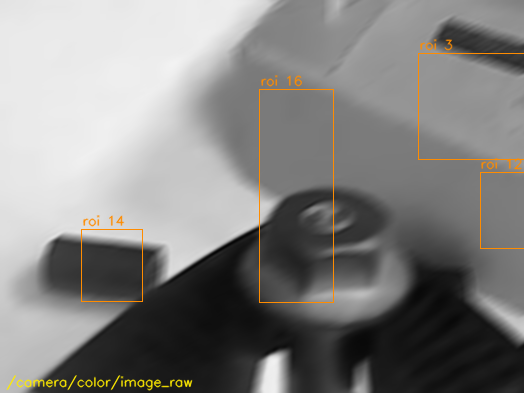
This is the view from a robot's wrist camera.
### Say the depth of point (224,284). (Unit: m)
0.124 meters

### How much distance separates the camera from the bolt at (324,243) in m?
0.117 meters

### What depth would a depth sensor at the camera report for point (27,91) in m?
0.342 meters

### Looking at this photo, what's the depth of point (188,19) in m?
0.369 meters

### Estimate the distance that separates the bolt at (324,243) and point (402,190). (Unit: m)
0.148 meters

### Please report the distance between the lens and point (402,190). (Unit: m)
0.260 meters

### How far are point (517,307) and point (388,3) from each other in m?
0.158 meters

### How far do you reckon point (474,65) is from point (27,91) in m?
0.180 meters

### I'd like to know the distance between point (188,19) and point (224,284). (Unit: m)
0.262 meters

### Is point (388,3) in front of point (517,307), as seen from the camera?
No

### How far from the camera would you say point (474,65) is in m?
0.345 meters

